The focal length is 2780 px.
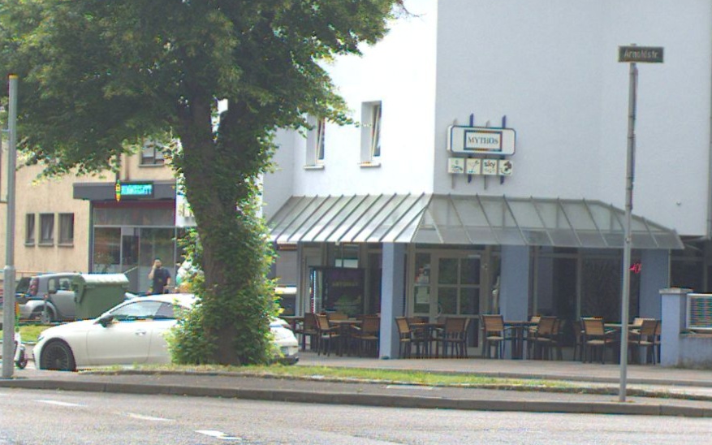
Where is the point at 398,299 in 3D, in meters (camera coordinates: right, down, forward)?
(0.97, 1.75, 63.60)

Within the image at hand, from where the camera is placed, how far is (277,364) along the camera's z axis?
128ft

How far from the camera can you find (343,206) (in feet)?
199

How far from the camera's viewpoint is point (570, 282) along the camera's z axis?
65627 millimetres

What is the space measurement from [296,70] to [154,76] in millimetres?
2472

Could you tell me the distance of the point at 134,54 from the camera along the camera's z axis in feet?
126

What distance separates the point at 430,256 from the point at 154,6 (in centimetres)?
2441

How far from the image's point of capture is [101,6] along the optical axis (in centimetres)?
3850

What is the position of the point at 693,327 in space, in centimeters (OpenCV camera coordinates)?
(637, 197, 5231)

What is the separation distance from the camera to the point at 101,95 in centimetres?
3898

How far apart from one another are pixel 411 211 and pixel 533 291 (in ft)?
9.97

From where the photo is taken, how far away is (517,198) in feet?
187

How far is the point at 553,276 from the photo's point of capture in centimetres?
5742

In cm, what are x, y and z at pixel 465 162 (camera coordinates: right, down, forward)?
(222, -122, 5652)

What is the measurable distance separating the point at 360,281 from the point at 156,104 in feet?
81.8

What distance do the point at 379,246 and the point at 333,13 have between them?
24.5 meters

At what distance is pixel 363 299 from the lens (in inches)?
2488
